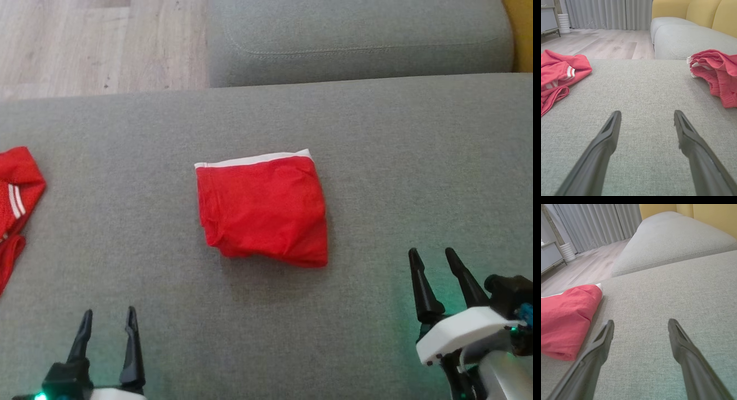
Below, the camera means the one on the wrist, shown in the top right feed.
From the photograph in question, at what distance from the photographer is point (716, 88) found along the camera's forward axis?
0.21 metres

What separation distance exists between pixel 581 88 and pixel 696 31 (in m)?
0.99

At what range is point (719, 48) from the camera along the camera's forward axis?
2.033 ft

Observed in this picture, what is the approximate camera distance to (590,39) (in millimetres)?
2458

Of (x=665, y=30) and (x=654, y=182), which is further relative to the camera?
(x=665, y=30)

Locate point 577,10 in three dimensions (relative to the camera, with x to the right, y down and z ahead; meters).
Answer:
(-1.470, -2.102, 3.289)

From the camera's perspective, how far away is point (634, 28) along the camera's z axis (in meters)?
3.43

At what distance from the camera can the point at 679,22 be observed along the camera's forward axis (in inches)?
62.72

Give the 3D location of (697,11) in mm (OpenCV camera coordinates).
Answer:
(820, -1216, 1840)

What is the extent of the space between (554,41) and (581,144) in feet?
8.80

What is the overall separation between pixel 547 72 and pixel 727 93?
12.19 inches

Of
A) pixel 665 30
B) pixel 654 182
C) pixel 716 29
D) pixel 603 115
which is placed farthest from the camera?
pixel 716 29

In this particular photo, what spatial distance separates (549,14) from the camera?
2.25 metres

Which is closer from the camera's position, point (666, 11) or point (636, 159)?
point (636, 159)

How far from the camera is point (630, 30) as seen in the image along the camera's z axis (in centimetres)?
328.8

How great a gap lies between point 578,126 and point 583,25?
13.065 ft

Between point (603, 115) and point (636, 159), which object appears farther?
point (603, 115)

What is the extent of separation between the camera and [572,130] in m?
0.18

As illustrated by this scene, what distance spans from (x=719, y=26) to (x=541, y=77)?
1546mm

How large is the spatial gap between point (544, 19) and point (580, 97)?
8.643 feet

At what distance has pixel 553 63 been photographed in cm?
29.5

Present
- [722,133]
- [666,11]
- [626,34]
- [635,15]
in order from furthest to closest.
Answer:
[635,15], [626,34], [666,11], [722,133]

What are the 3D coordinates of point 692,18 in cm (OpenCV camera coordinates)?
(82.6, -123.3, 204.3)
